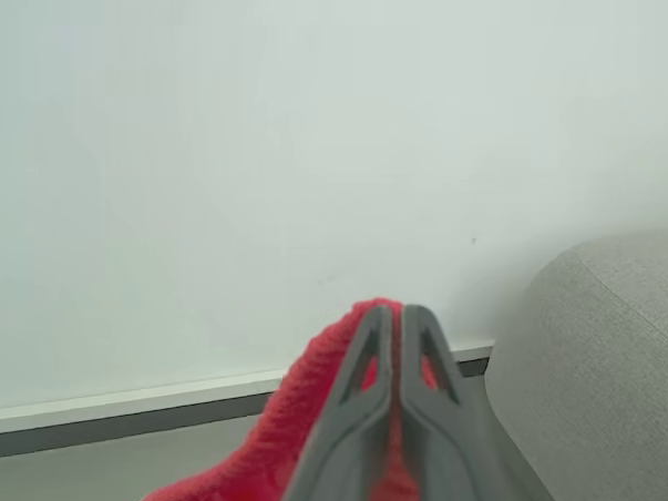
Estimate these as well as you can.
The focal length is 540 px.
Figure out the depth difference between the spot at pixel column 565, row 359 and the closer spot at pixel column 630, row 398
Measure in mm. Answer in JSON. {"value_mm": 70}
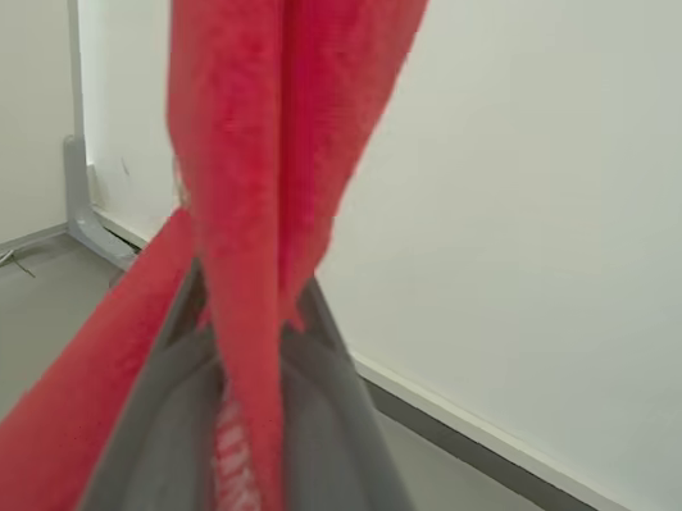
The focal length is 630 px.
Figure out the depth difference between the spot at pixel column 130, row 121 and the closer spot at pixel column 485, row 251
Measure in mm. Answer in JSON. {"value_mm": 264}
